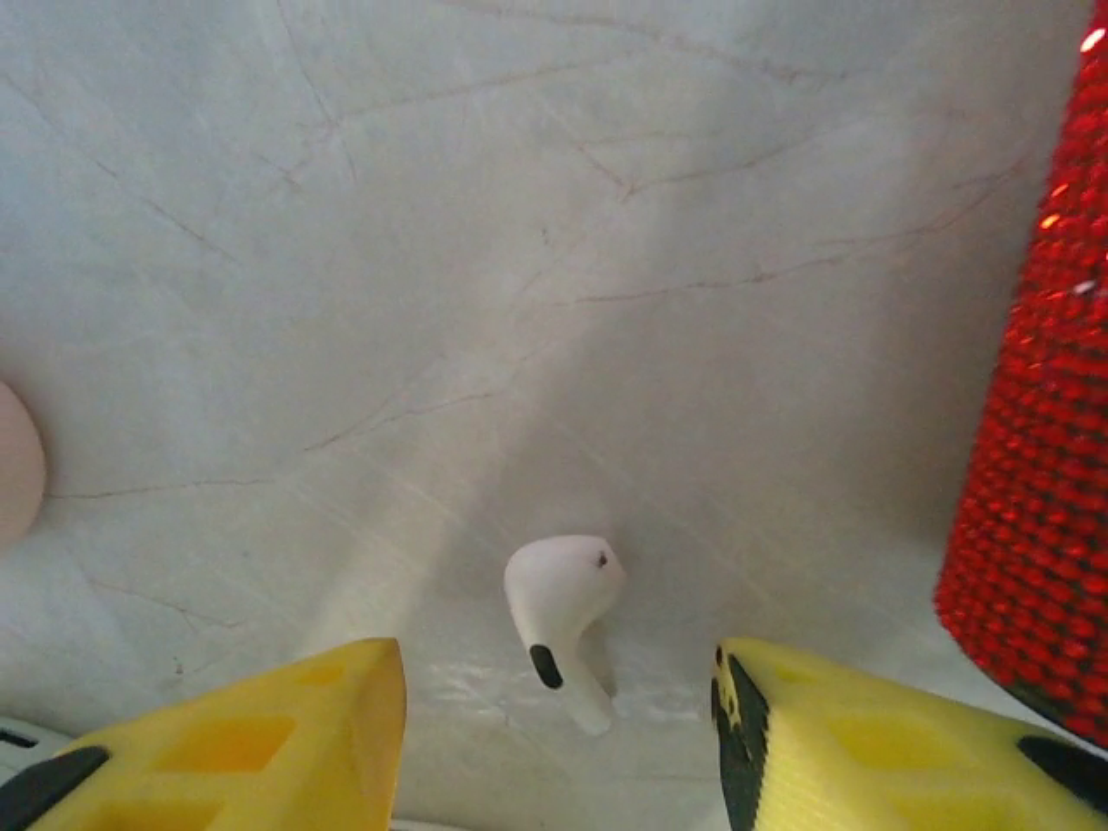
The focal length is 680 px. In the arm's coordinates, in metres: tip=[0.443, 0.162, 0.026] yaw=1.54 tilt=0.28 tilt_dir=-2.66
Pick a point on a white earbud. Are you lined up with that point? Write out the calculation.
White earbud: at (563, 580)
Going straight down, the gripper lands at: (561, 654)
Gap right in the image ≈ 0.000 m
Gap up in the image ≈ 0.010 m
Image right, in the arm's axes = (cos(yaw), sin(yaw)) = (cos(1.54), sin(1.54)) = (0.031, 1.000)
Image up, in the arm's axes = (-sin(yaw), cos(yaw)) = (-1.000, 0.031)
Move = gap right * image right + gap up * image up = 0.000 * (0.031, 1.000) + 0.010 * (-1.000, 0.031) = (-0.010, 0.000) m
New position = tip + move = (0.443, 0.162) + (-0.010, 0.000) = (0.433, 0.162) m
Distance to move = sqrt((-0.010)^2 + 0.000^2) = 0.010 m
Lined up (within 0.02 m)? 0.010 < 0.02, so yes
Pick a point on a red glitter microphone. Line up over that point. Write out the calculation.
Red glitter microphone: at (1022, 596)
Going straight down, the gripper lands at: (561, 654)
Gap right in the image ≈ 0.048 m
Gap up in the image ≈ 0.022 m
Image right, in the arm's axes = (cos(yaw), sin(yaw)) = (cos(1.54), sin(1.54)) = (0.031, 1.000)
Image up, in the arm's axes = (-sin(yaw), cos(yaw)) = (-1.000, 0.031)
Move = gap right * image right + gap up * image up = 0.048 * (0.031, 1.000) + 0.022 * (-1.000, 0.031) = (-0.021, 0.049) m
New position = tip + move = (0.443, 0.162) + (-0.021, 0.049) = (0.422, 0.211) m
Distance to move = sqrt((-0.021)^2 + 0.049^2) = 0.053 m
Already lined up (within 0.02 m)? 0.053 >= 0.02, so no
